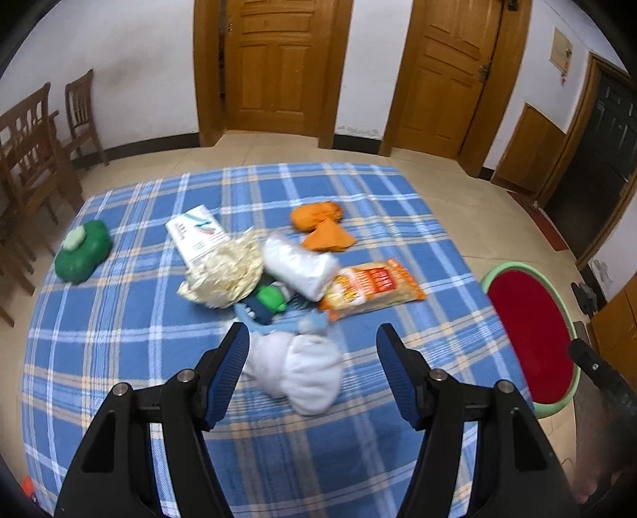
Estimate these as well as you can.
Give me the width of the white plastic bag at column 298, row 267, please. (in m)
0.032 m
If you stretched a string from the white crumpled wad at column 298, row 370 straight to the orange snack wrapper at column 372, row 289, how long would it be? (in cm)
9.7 cm
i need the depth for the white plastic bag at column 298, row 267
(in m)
The depth is 0.184 m.
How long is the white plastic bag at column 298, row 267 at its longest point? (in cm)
Around 6.5 cm long.
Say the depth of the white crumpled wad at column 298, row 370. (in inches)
Maybe 5.2 in.
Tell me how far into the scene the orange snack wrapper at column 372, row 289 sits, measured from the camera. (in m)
The camera is 0.199 m from the orange snack wrapper at column 372, row 289.
